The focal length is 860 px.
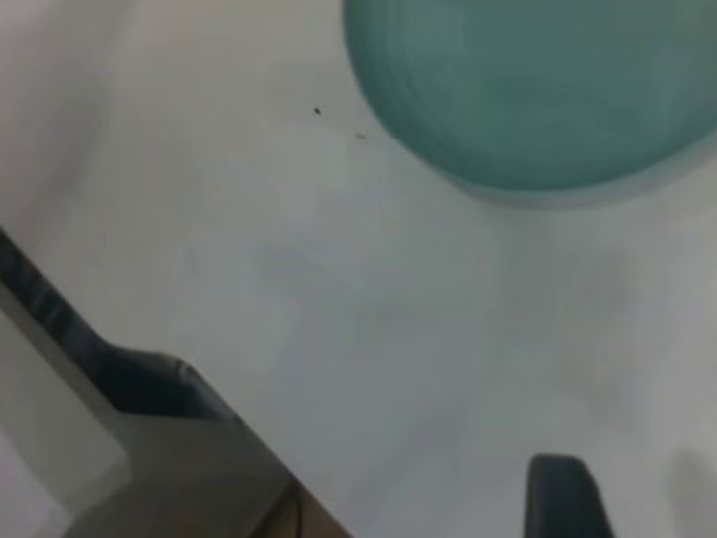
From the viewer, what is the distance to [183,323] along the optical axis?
17.02 inches

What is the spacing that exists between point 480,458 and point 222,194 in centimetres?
18.8

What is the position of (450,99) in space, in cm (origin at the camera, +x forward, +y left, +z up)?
(39.1, -4.1, 7.6)

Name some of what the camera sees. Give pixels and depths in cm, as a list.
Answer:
- plate (580, 72): 37.0 cm

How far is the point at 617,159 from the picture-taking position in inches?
13.90

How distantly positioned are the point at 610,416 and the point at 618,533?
4.4 cm

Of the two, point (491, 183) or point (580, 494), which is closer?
point (580, 494)

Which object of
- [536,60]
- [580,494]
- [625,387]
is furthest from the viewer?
[536,60]

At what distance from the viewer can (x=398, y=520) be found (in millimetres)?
362

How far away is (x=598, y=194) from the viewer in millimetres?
357

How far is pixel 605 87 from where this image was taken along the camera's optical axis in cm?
36.4

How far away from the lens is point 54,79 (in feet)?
1.668

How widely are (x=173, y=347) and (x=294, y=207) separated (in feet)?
0.306

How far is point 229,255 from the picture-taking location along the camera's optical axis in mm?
430

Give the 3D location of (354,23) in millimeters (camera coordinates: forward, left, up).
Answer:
(398, 2, 112)

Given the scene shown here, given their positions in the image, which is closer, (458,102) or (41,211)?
(458,102)

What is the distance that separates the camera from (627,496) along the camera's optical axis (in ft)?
1.071

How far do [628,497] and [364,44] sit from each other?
226 mm
